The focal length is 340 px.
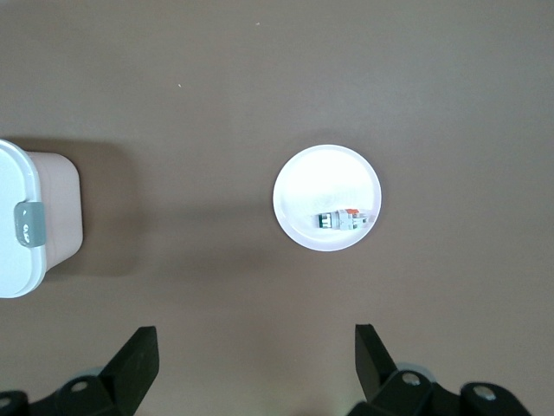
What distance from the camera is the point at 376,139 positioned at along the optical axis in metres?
0.568

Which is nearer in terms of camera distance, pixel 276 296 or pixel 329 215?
pixel 329 215

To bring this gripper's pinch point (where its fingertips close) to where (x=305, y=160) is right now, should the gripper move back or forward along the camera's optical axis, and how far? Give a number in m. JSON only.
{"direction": "forward", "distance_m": 0.412}

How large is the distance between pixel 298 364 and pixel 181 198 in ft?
1.280

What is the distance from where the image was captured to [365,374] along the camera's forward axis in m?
0.135

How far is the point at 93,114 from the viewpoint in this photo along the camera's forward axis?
1.961 ft

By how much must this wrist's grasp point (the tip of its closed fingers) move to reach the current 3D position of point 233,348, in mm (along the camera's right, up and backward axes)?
(-79, -215, -493)

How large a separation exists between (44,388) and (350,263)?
0.694m

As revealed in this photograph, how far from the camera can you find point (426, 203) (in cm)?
58.0

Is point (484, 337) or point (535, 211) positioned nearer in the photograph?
point (535, 211)

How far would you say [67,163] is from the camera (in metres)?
0.584

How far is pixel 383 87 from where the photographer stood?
0.553 m

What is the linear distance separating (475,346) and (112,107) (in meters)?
0.795

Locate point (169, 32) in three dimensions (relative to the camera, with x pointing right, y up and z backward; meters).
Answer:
(-0.186, 0.299, -0.563)

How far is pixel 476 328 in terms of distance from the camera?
2.010 feet

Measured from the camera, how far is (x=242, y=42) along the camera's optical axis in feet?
1.828

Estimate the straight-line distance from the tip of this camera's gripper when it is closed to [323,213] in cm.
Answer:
43.7

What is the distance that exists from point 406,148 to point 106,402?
22.24 inches

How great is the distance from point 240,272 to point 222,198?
0.470ft

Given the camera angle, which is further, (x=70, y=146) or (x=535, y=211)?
(x=70, y=146)

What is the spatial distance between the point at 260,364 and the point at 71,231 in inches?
16.88

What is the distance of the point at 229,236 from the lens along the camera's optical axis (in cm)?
61.8

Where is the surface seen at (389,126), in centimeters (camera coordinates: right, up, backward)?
(18.6, 14.0, -56.3)

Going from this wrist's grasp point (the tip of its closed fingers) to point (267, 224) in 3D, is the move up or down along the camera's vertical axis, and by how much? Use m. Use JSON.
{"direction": "up", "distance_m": 0.033}

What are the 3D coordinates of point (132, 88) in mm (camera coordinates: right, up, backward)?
(-257, 211, -584)
